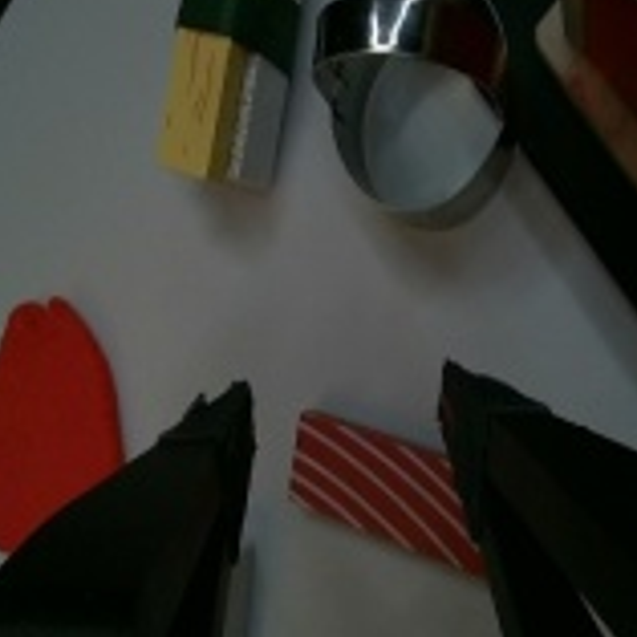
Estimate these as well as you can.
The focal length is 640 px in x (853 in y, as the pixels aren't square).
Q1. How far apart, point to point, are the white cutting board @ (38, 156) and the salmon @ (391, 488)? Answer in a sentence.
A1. The white cutting board @ (38, 156) and the salmon @ (391, 488) sit about 20.3 cm from each other.

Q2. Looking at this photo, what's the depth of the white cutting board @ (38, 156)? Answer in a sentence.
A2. The depth of the white cutting board @ (38, 156) is 29.7 cm.

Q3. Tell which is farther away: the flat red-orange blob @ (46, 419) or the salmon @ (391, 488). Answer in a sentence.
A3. Between the flat red-orange blob @ (46, 419) and the salmon @ (391, 488), the one lying at greater depth is the flat red-orange blob.

